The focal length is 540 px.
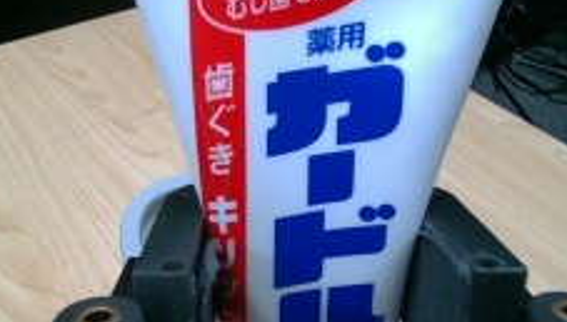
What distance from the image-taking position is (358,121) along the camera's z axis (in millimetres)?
73

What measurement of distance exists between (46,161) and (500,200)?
297mm

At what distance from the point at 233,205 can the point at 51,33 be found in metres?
0.46

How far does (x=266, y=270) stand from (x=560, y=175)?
1.146 feet

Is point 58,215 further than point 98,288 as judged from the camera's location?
Yes

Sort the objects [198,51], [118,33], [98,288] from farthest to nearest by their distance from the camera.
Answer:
[118,33] → [98,288] → [198,51]

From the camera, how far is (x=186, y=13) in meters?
0.07

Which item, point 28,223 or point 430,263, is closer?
point 430,263

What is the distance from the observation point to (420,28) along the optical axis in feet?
0.22

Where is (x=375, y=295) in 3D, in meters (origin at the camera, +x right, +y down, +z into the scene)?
(0.015, 0.021, 0.086)

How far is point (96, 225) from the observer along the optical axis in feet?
1.03

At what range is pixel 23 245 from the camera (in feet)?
0.98

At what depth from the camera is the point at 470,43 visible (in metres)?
0.07

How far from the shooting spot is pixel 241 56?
67mm

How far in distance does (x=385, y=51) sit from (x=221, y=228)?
0.03m

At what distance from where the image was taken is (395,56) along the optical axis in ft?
0.23

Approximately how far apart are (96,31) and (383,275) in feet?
1.51

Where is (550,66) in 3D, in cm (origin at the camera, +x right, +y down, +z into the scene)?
(87.4, -31.0, 182.6)

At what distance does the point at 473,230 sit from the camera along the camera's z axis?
0.08 metres

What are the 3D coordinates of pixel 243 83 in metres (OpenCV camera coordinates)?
(-0.005, -0.010, 0.069)

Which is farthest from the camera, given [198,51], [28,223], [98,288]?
[28,223]

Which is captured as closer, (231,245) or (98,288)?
(231,245)

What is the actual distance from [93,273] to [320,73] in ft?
0.83
